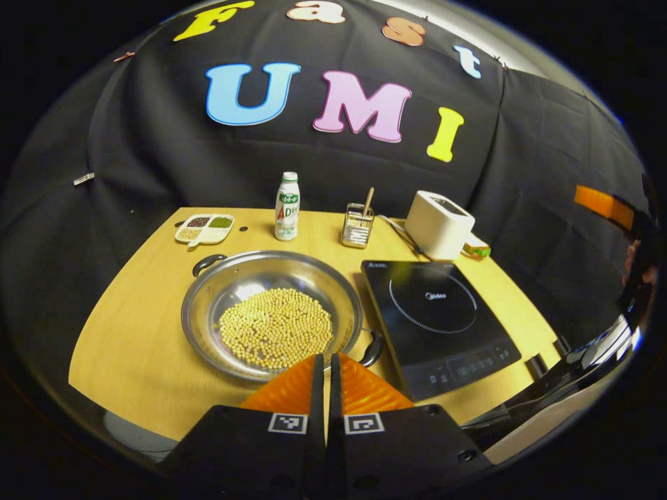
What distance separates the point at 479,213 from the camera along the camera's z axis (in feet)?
3.402

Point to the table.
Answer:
[137, 347]

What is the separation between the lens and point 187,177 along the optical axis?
67.5 cm

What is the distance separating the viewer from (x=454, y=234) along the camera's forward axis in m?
0.555

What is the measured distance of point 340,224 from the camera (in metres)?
0.759

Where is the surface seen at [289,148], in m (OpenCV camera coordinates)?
(-0.161, -0.430, 0.740)

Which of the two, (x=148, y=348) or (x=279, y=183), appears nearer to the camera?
(x=148, y=348)

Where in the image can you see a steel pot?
[206,298]

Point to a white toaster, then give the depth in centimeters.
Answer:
(439,223), 57.3 centimeters

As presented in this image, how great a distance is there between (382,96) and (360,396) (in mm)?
1005

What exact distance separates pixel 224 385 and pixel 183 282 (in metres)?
0.280

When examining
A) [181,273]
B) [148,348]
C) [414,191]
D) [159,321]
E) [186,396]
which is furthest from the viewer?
[414,191]

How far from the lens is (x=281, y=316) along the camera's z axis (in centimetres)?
35.2

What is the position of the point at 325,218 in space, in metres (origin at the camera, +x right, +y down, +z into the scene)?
(-0.028, -0.129, 0.790)

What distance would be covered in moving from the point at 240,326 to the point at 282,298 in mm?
98

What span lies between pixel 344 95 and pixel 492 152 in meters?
0.876

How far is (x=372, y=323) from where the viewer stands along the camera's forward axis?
386 millimetres

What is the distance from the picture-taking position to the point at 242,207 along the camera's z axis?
820mm

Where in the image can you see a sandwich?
[476,247]

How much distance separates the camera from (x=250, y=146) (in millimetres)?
697

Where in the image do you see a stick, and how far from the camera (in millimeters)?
(368,201), 657 millimeters

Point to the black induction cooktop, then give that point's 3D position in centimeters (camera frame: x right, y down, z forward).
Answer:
(439,312), at (19.4, 12.8, 35.7)

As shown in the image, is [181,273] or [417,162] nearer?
[181,273]
